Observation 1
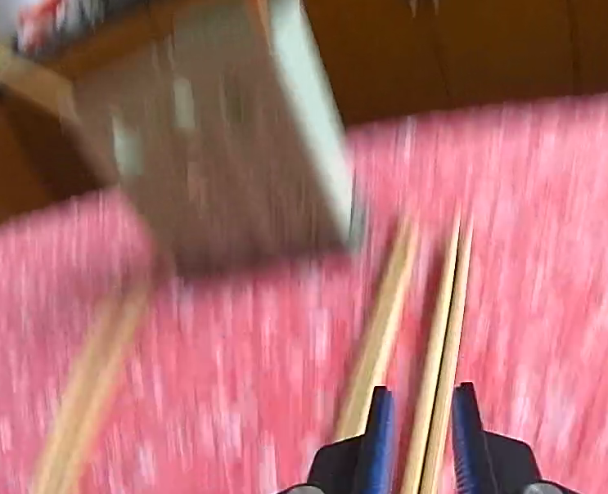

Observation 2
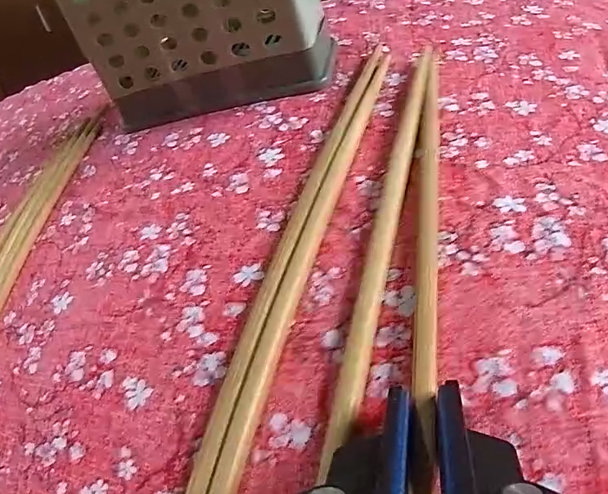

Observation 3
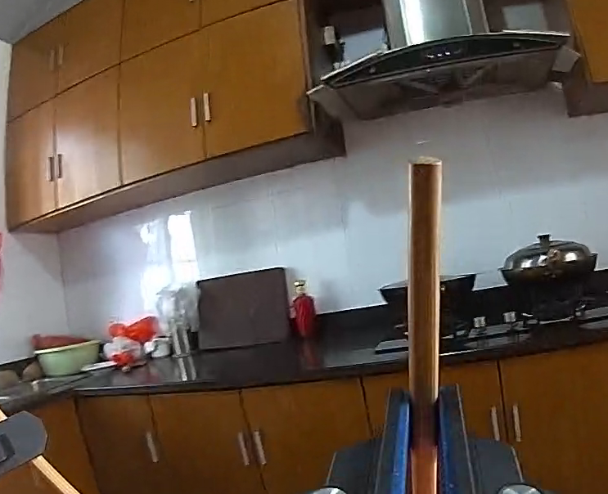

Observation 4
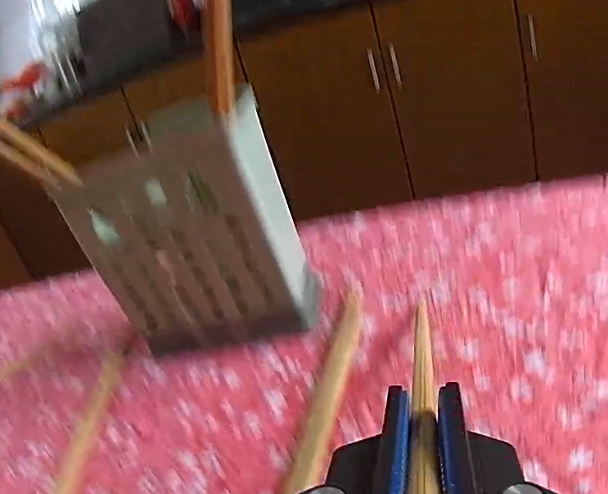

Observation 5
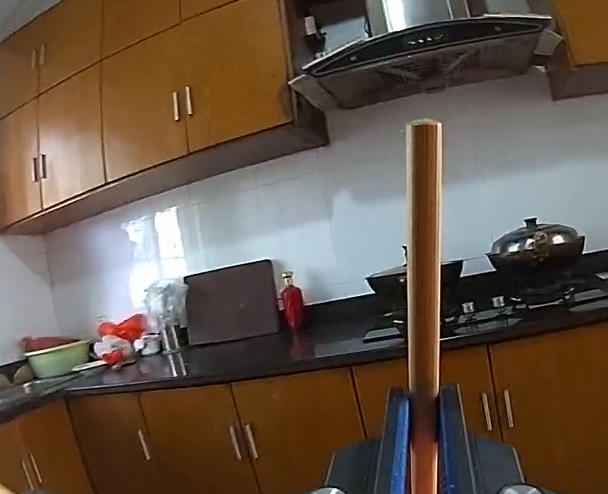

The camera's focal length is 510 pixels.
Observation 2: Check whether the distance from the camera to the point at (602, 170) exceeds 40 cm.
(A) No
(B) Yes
(A)
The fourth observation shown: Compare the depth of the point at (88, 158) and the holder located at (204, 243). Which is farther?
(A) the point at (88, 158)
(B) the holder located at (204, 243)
(A)
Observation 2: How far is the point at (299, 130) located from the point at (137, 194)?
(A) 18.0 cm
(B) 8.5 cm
(B)
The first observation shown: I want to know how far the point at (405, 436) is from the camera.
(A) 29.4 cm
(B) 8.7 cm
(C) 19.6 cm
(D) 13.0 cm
(C)
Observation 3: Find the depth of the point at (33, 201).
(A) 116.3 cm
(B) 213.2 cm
(B)
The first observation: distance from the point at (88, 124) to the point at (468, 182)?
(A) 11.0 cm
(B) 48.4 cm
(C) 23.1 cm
(C)
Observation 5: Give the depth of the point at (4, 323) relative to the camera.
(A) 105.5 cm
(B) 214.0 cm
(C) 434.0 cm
(B)
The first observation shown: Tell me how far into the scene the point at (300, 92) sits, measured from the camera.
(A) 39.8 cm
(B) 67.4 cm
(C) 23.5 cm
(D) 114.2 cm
(C)
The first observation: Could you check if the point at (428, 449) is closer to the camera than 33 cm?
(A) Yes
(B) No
(A)
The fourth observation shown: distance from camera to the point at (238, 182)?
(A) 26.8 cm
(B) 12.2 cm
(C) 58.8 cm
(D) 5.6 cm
(A)
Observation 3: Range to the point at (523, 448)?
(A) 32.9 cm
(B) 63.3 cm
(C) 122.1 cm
(C)
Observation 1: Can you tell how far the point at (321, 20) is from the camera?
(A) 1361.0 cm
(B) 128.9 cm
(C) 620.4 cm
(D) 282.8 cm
(B)
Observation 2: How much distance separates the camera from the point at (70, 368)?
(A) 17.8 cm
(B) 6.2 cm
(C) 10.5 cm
(A)
